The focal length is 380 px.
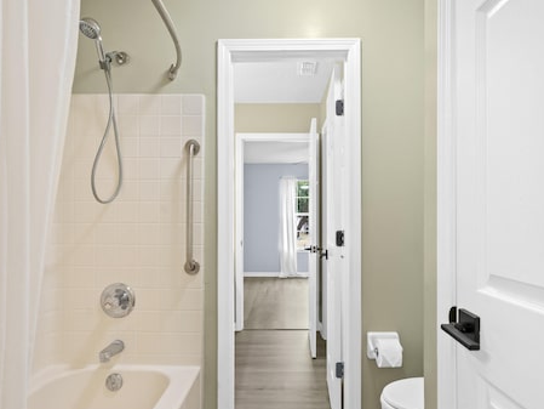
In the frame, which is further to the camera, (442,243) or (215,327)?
(215,327)

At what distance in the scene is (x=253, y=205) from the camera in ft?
27.5

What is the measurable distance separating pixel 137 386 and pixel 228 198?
1.06 meters

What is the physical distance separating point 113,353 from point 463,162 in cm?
181

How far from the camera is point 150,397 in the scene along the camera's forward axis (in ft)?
6.12

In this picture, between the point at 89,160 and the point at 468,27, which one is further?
the point at 89,160

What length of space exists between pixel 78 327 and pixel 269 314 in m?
3.08

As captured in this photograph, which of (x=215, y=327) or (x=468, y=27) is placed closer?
(x=468, y=27)

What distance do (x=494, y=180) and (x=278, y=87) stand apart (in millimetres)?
3326

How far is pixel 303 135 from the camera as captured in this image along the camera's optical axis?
4.28m

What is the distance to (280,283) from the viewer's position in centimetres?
739

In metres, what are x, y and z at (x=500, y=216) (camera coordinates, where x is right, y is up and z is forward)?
(0.47, -0.03, 0.76)

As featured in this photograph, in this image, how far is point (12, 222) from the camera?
23.0 inches

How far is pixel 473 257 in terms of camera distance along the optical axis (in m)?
0.86

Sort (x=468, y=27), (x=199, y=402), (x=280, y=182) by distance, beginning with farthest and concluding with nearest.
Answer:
(x=280, y=182) → (x=199, y=402) → (x=468, y=27)

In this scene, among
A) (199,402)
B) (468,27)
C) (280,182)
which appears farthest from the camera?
(280,182)

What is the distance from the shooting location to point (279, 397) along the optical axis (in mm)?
2479

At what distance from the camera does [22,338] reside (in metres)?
0.58

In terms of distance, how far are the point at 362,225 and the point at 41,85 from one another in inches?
64.0

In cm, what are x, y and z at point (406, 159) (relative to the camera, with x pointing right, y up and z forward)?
(72, 24, 201)

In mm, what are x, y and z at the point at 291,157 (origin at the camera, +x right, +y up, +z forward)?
(394, 938, 7628)

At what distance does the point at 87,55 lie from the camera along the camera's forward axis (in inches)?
83.0

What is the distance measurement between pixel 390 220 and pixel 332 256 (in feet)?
1.67
